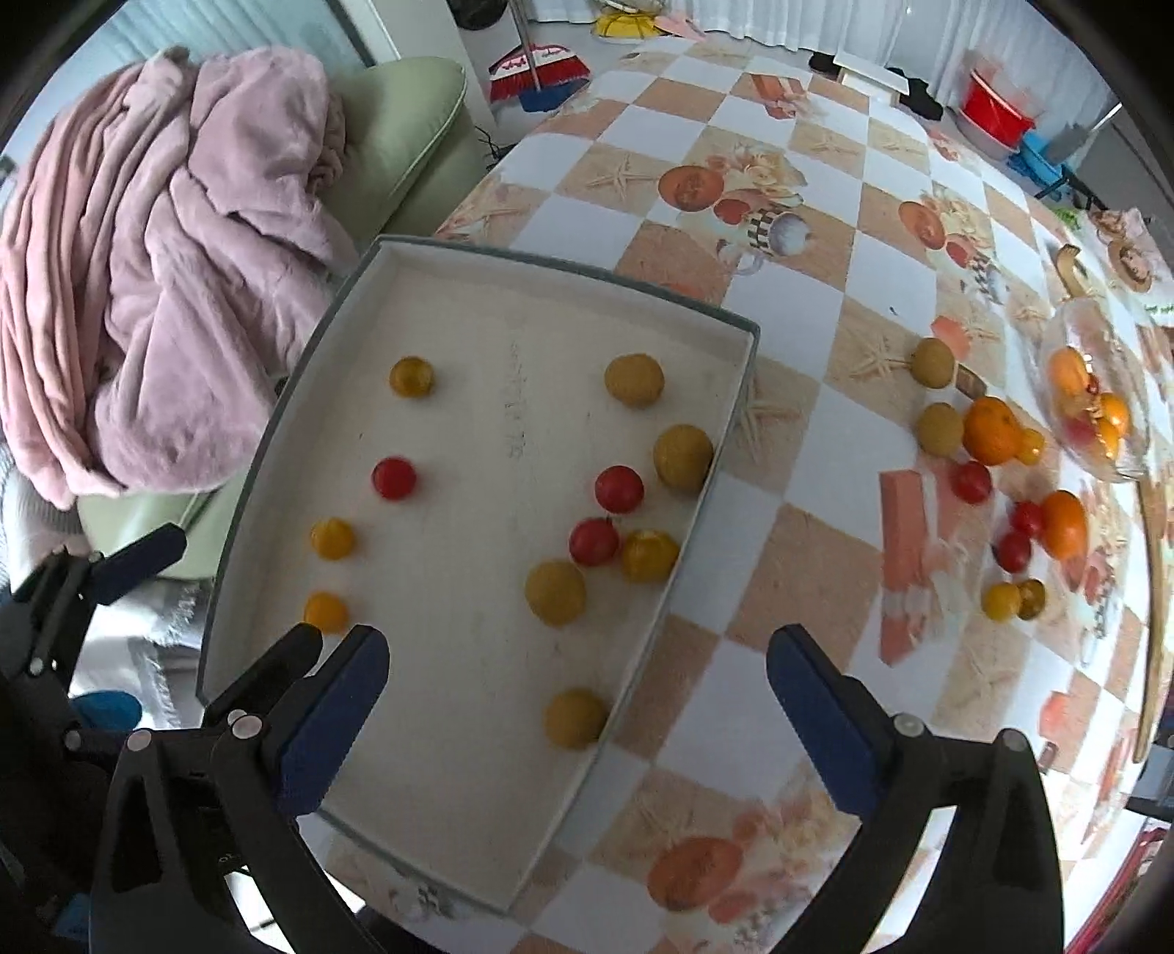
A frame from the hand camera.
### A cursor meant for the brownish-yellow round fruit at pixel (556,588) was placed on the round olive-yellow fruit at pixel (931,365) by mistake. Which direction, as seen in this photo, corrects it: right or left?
left

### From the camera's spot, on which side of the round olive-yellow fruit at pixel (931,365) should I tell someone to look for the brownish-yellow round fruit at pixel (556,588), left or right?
left

